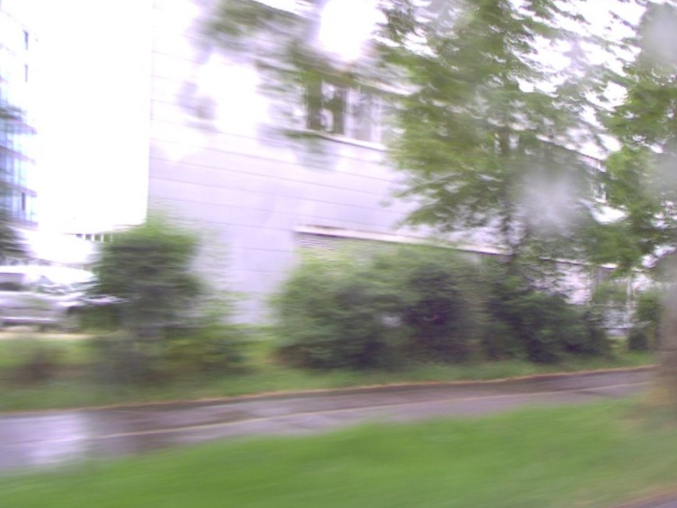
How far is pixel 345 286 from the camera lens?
15.6 metres

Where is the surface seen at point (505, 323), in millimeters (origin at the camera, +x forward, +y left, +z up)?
(17907, -3993, -1584)

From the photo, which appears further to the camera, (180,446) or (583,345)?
(583,345)

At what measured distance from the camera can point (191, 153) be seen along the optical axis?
22.1 m

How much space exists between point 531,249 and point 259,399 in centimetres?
1200

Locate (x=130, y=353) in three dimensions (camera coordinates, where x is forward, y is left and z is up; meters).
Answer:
(12.94, 3.36, -1.58)

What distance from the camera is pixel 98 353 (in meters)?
12.9

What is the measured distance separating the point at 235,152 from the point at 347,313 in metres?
9.43

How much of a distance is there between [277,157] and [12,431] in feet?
50.3

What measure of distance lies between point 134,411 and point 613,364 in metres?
12.9

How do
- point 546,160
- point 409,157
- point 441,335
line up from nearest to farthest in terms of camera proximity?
point 409,157 → point 441,335 → point 546,160

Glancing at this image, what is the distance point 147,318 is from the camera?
40.0ft

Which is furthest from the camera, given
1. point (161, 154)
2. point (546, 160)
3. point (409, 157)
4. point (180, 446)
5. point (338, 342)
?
point (161, 154)

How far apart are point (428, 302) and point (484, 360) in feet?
6.53

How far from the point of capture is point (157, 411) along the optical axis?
35.0ft

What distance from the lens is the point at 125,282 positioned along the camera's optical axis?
12340 millimetres

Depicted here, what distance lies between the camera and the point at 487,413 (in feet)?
31.7

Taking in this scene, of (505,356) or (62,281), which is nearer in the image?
(62,281)

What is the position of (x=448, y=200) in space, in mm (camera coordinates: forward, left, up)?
(20116, -2927, 1345)

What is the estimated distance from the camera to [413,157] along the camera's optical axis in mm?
10388

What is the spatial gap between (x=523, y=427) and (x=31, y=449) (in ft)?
17.9

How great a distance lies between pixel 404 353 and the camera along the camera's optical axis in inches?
653

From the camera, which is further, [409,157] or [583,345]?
[583,345]
